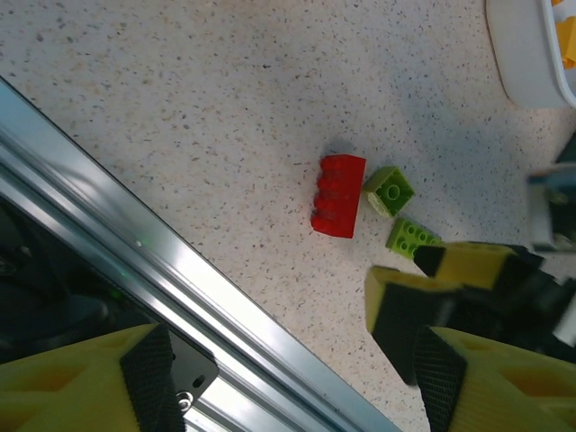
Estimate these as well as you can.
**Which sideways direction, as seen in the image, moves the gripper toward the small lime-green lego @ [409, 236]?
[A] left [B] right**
B

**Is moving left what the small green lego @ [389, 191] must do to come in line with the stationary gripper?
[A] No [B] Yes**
B

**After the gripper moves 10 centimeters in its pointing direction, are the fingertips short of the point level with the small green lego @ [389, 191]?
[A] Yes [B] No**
A

